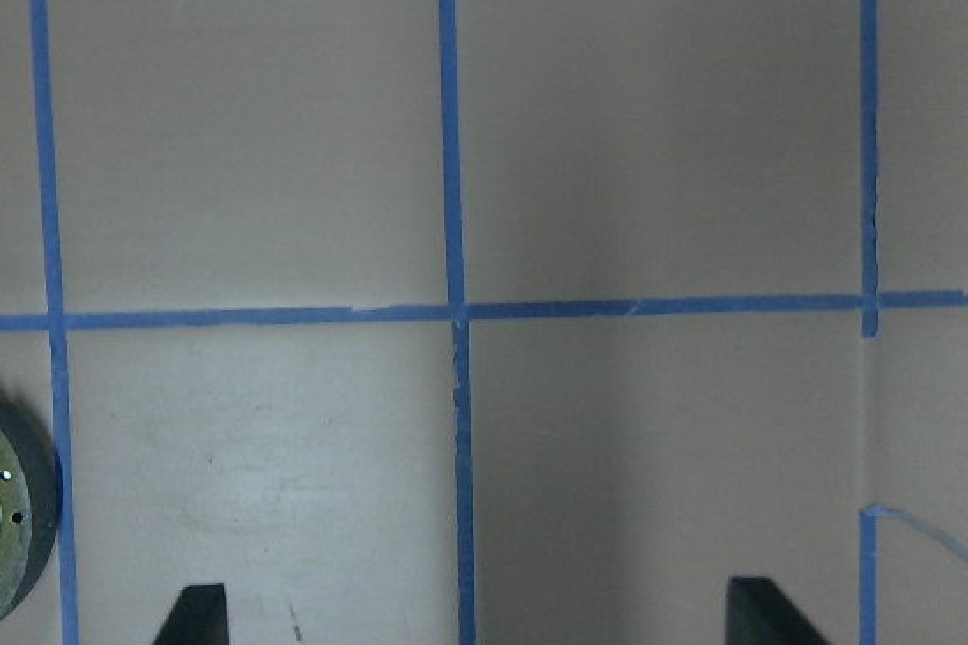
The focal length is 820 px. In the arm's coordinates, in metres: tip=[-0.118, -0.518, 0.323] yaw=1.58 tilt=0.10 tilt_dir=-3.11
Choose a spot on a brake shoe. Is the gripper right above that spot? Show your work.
Brake shoe: pixel (7, 524)
Spot straight below the gripper: (436, 392)
Gap right in the image ≈ -0.249 m
Gap up in the image ≈ -0.068 m
Image right, in the arm's axes = (cos(yaw), sin(yaw)) = (cos(1.58), sin(1.58)) = (-0.009, 1.000)
Image up, in the arm's axes = (-sin(yaw), cos(yaw)) = (-1.000, -0.009)
Move = gap right × image right + gap up × image up = -0.249 × (-0.009, 1.000) + (-0.068) × (-1.000, -0.009) = (0.070, -0.248) m
New position = tip + move = (-0.118, -0.518) + (0.070, -0.248) = (-0.048, -0.766) m
Length of the move = √(0.070² + (-0.248)²) = 0.258 m
Lined up (within 0.02 m)? 0.258 ≥ 0.02, so no
